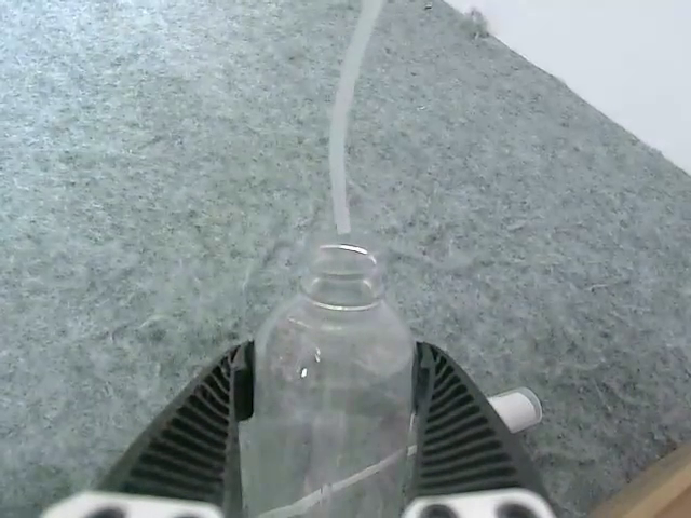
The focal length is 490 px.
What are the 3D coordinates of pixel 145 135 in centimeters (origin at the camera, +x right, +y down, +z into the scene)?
(-11.8, -7.0, 27.6)

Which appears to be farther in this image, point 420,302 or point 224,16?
point 224,16

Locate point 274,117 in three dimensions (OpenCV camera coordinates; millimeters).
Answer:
(-50, -88, 302)

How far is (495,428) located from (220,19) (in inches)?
13.50

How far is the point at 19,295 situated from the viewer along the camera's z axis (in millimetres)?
214

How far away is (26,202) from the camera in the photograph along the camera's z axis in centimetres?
23.9

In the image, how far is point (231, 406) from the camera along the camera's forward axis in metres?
0.10

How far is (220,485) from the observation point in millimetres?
85

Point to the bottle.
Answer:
(337,324)

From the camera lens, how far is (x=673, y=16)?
0.35m

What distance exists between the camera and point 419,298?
0.25m

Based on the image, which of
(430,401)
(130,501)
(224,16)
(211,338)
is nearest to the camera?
(130,501)

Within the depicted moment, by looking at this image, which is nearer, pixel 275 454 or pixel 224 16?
pixel 275 454

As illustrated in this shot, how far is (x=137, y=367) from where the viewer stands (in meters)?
0.21

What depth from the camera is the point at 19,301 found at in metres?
0.21

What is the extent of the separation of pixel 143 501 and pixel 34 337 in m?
0.17

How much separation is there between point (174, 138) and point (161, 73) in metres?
0.06

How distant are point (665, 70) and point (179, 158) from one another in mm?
359
